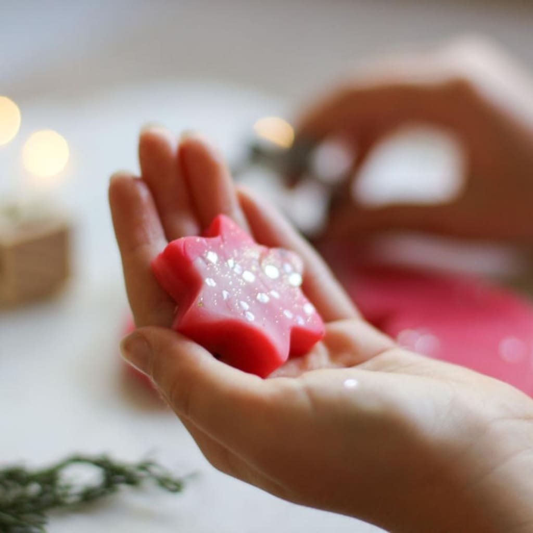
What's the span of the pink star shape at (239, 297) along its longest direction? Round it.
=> 5cm
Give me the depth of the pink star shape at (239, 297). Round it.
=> 32cm
